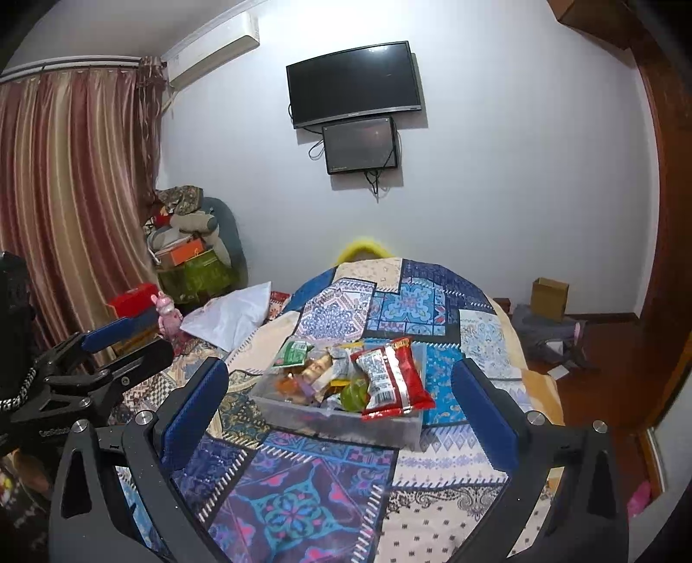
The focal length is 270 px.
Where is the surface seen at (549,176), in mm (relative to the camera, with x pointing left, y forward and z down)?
(-1165, 1033, -608)

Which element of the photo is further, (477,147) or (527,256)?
(527,256)

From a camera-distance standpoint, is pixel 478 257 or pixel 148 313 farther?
pixel 478 257

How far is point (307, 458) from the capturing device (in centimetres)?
32.0

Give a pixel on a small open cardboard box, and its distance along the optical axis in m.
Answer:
(549,299), 1.030 m

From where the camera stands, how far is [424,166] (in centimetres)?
127.4

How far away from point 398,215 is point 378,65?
87.0 centimetres

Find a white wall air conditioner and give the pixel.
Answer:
(212, 48)

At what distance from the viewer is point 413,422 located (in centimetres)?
29.2

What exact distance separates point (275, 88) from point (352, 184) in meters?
0.83

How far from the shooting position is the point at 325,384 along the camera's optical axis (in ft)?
1.20

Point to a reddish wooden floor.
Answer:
(606, 390)

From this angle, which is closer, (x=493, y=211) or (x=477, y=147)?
(x=477, y=147)

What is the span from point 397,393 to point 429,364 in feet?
0.66

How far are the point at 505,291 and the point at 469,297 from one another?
0.96 meters

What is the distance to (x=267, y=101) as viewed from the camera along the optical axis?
4.471ft

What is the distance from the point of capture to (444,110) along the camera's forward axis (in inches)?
43.41

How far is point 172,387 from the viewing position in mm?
687

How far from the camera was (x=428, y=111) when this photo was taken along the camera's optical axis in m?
1.13

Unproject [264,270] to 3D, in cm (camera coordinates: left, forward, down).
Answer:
(52.6, 188.0, -12.0)
